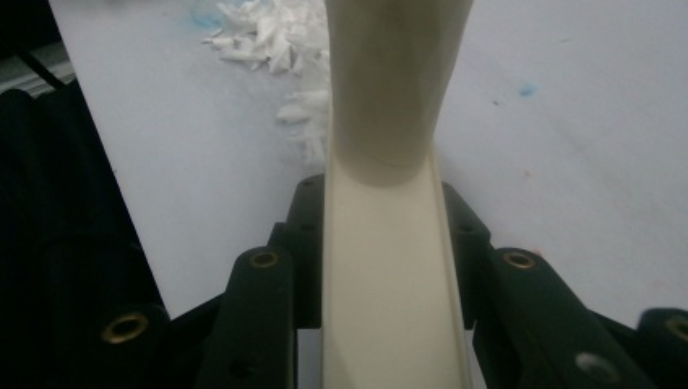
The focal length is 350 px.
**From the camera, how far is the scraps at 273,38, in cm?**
Its depth is about 21.4 cm.

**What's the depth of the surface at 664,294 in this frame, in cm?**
About 15.9 cm from the camera.

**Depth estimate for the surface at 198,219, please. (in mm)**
The surface at 198,219 sits about 174 mm away.

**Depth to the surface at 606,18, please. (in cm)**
24.2 cm, roughly.

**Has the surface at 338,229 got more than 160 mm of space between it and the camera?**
no

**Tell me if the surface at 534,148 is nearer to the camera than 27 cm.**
yes

